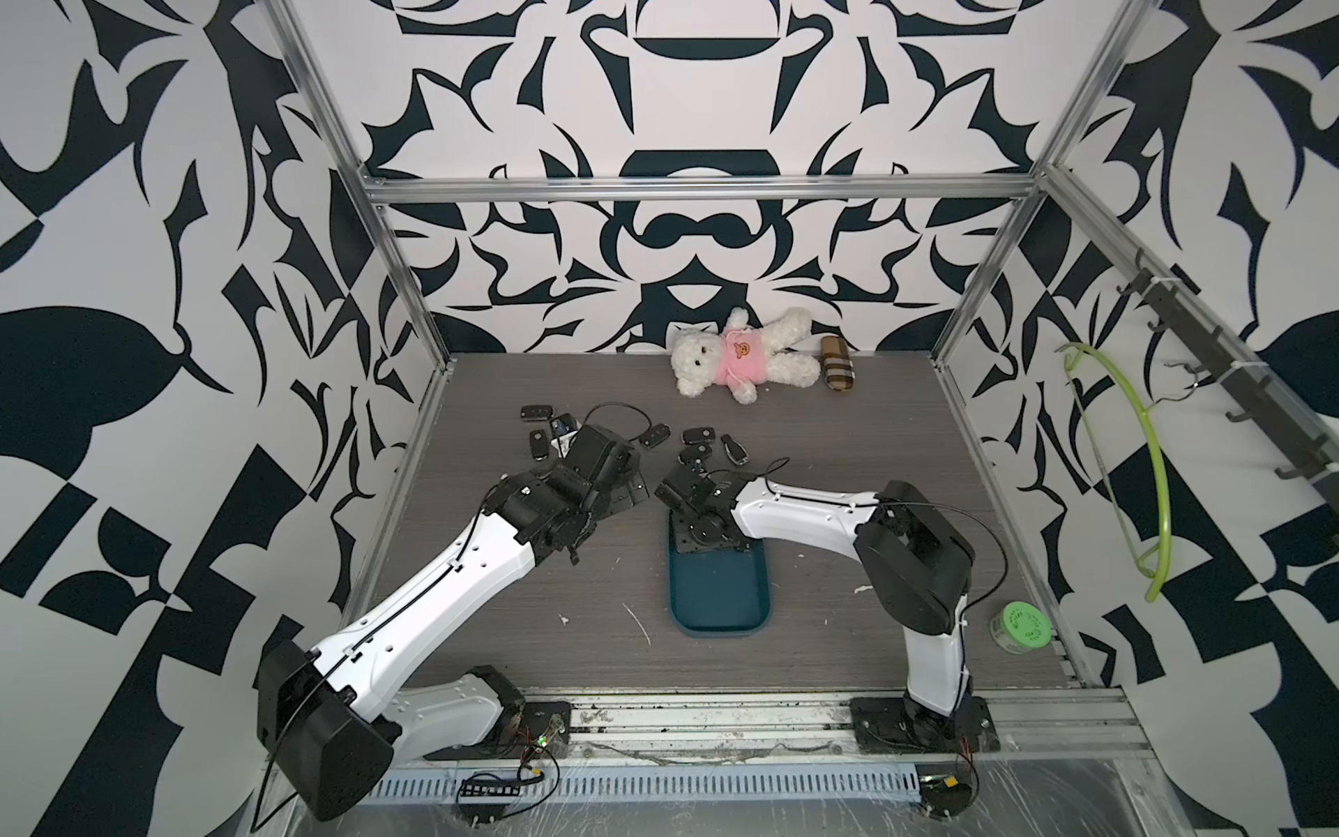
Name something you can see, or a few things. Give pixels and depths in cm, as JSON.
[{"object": "black chrome smart key", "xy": [734, 449], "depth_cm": 105.1}, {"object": "black key fob tilted", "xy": [653, 436], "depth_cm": 106.3}, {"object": "white teddy bear pink shirt", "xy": [743, 357], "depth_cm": 111.2}, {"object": "brown plaid cylinder toy", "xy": [839, 370], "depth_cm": 116.0}, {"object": "black key fob edge", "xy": [690, 436], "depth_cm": 106.5}, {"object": "green tape roll", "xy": [1019, 628], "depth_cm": 80.5}]
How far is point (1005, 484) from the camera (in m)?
1.05
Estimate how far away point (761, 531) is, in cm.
63.7
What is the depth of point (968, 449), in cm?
109.2
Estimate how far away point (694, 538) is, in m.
0.80
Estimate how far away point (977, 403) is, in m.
1.16
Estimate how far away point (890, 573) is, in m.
0.49
